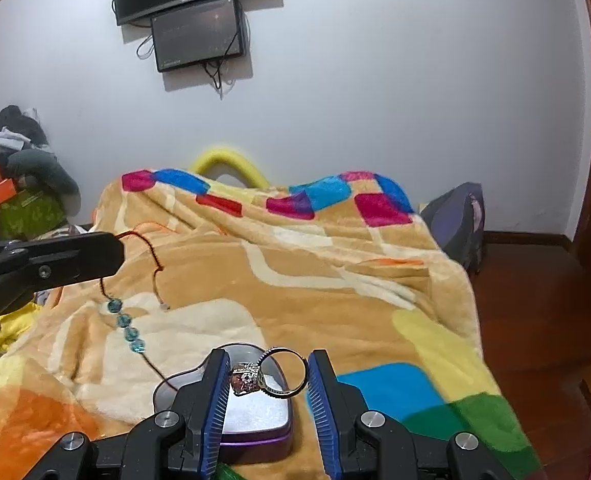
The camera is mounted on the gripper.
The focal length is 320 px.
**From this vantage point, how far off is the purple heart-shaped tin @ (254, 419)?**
Roughly 7.2 inches from the viewpoint.

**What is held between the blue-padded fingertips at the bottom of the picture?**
A ring.

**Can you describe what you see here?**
Your gripper is holding a ring in front of a tin on a colourful blanket, with a beaded cord hanging on the left and a plain pale wall behind.

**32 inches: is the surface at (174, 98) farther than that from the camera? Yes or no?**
yes

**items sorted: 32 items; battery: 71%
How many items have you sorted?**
I have sorted 32 items.

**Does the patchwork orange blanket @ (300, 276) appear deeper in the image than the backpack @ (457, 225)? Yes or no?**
no

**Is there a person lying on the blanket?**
No, there isn't.

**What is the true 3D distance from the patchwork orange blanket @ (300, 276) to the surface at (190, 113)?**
Approximately 50.0 inches.

